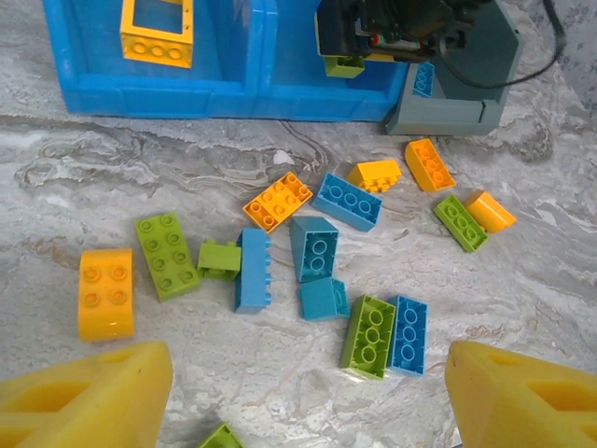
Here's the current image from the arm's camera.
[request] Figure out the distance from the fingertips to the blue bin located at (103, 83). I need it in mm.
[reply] Around 281mm to the blue bin located at (103, 83).
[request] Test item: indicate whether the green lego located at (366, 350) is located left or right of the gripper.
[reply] For the green lego located at (366, 350), it's right.
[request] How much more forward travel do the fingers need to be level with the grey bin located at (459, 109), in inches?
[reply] 14.2in more.
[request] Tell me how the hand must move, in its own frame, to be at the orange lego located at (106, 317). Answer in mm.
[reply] Move the gripper 128mm to the left, 83mm down and 114mm forward.
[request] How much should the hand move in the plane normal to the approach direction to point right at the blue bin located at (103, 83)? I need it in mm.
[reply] To line the gripper up with the blue bin located at (103, 83) in its own frame, it should move 158mm to the left and 49mm up.
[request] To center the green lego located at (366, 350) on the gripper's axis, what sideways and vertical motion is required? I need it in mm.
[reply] The in-plane displacement from the gripper axis to the green lego located at (366, 350) amounts to 50mm to the right and 155mm down.
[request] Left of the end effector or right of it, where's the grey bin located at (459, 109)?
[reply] Going by the photo, right.
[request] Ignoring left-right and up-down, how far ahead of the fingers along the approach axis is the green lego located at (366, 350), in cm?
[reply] It's 16.2cm.
